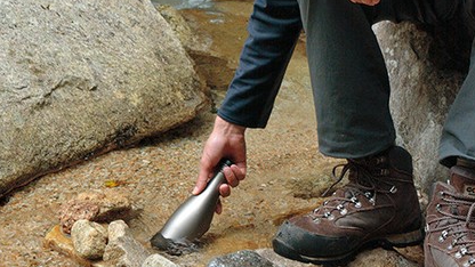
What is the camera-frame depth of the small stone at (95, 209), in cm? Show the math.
Edges: (58, 224), (131, 202)
Actual size across the line of sight ≈ 21.4 cm
Apparent size = sqrt((131 - 58)^2 + (224 - 202)^2) = 76 px
Focal length ≈ 970 px
Depth = focal length * actual size / apparent size = 970 * 21.4 / 76 = 273.1 cm
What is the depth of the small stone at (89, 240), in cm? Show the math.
Edges: (89, 220), (89, 260)
Actual size across the line of sight ≈ 10.4 cm
Apparent size = 260 - 220 = 40 px
Depth = focal length * actual size / apparent size = 970 * 10.4 / 40 = 252.2 cm
